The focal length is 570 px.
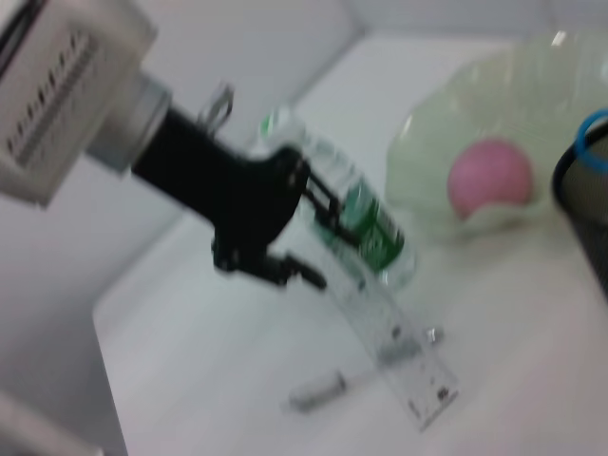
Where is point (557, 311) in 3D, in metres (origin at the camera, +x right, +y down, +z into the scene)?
(0.166, 0.055, 0.391)

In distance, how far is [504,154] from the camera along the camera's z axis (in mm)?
443

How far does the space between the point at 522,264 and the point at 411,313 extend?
0.094m

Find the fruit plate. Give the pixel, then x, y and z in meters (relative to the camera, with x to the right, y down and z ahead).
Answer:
(513, 90), at (0.188, -0.129, 0.538)

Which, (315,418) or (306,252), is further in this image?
(306,252)

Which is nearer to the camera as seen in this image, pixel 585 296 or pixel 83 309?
pixel 585 296

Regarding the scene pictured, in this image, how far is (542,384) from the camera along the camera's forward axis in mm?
363

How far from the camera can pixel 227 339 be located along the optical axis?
23.51 inches

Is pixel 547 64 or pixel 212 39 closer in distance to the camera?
pixel 547 64

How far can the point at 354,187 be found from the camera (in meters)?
0.447

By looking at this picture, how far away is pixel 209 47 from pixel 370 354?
1.829 feet

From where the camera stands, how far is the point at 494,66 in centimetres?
54.5

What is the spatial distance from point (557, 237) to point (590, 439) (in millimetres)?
156

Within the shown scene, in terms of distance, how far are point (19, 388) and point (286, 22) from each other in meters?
0.678

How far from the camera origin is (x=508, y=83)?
0.540m

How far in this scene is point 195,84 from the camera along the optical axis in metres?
0.843

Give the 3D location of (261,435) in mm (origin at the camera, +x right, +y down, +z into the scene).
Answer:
(-41, 171, 479)

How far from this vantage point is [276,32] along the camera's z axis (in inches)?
34.34
